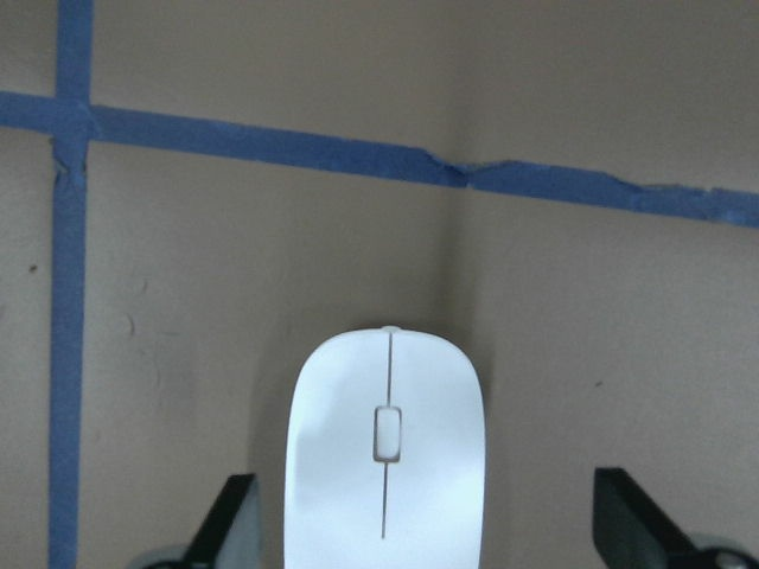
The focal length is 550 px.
Relative to the gripper, the mouse is on the left.
Relative to the camera, the mouse sits at a depth of 6 in.
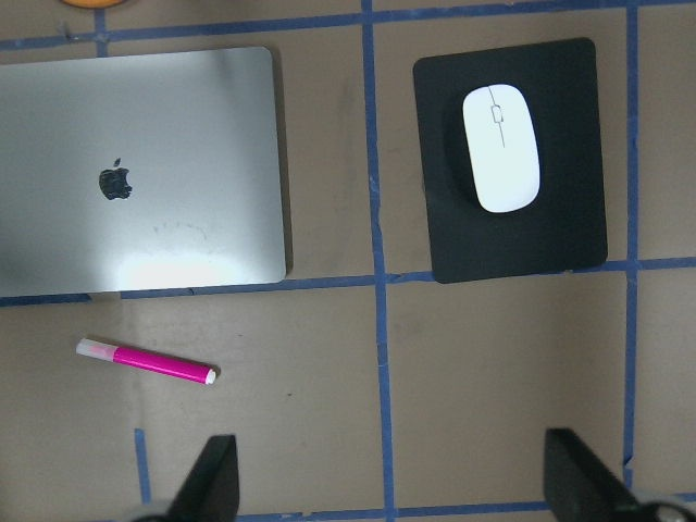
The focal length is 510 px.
Relative to the gripper, the mouse is on the right.
Relative to the camera, the pen sits at a depth of 19 in.
